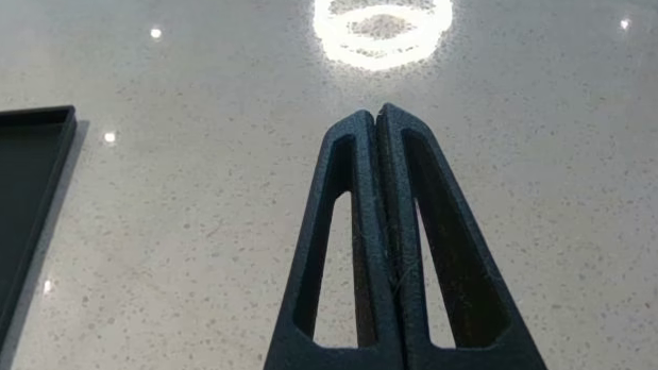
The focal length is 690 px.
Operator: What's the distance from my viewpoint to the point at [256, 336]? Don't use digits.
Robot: thirty-nine centimetres
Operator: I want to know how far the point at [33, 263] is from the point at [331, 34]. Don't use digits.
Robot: thirty-two centimetres
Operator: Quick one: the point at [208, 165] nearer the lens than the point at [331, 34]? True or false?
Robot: true
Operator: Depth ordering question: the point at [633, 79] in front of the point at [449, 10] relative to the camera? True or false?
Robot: true
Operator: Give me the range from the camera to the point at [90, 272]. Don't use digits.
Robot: forty-three centimetres
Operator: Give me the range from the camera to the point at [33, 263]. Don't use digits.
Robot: forty-four centimetres
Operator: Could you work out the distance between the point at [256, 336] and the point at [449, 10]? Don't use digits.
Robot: thirty-eight centimetres
